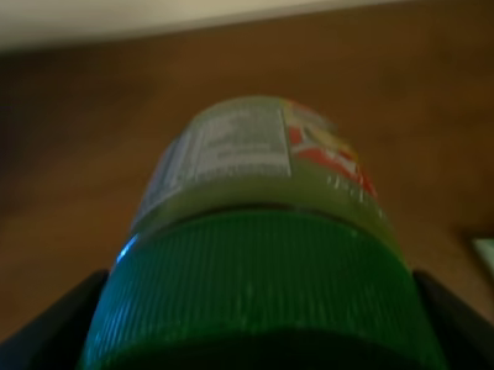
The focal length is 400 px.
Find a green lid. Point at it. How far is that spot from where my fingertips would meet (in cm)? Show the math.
Where the fingertips would meet: at (255, 293), depth ≈ 9.5 cm
Green lid: at (250, 273), depth ≈ 6.2 cm
Ahead = object depth - fingertip depth = 6.2 - 9.5 = -3.3 cm
Right of the fingertips ≈ -0.1 cm
Down from the fingertips ≈ -1.5 cm
Straight-line distance = √(ahead² + right² + down²) = √((-3.3)² + (-0.1)² + (-1.5)²) = 3.6 cm
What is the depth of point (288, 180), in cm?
7.9
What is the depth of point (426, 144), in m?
0.292
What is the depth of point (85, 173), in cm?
27.5
